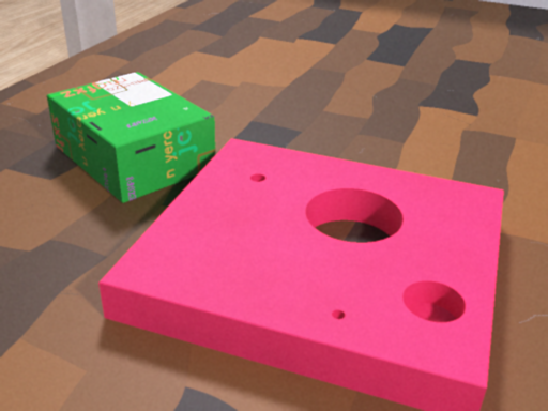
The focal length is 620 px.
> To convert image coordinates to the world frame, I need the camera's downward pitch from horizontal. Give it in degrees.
33
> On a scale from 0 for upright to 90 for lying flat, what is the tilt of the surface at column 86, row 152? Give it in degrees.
0
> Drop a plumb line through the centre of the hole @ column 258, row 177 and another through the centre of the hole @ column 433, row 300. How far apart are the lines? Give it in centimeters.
13.5
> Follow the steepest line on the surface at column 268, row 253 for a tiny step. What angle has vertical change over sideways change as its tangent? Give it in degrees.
0
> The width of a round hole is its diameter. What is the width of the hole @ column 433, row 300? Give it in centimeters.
2.8
